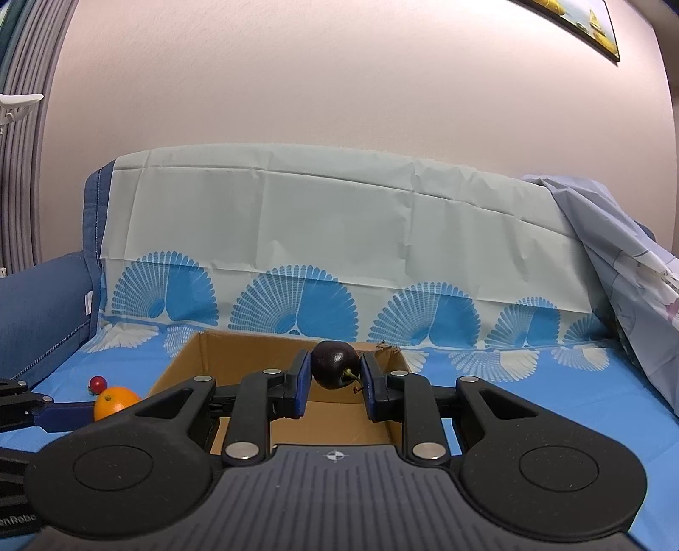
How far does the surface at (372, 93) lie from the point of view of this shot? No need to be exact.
The depth is 76 centimetres.

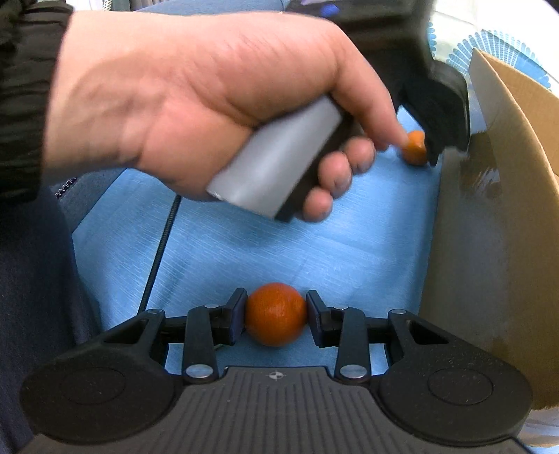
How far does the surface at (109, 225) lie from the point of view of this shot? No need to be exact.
The depth is 22 centimetres.

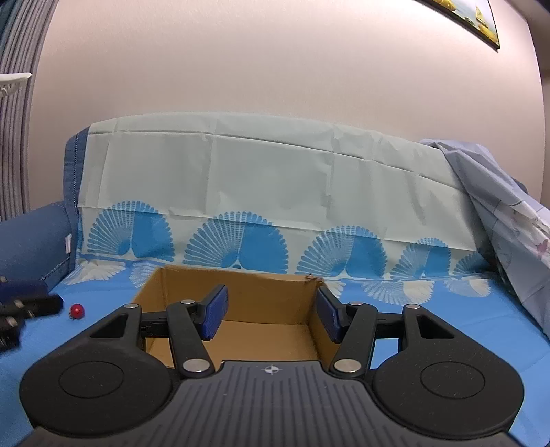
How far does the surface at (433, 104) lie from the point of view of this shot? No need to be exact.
The depth is 82 centimetres.

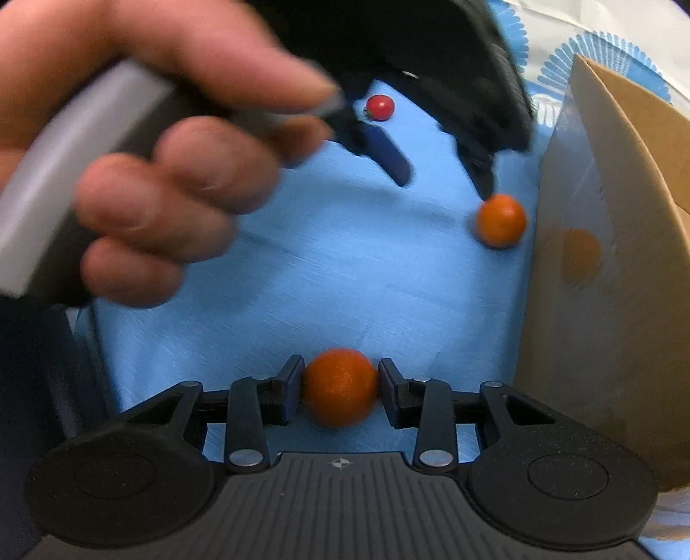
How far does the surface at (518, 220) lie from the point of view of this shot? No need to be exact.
The depth is 20 centimetres.

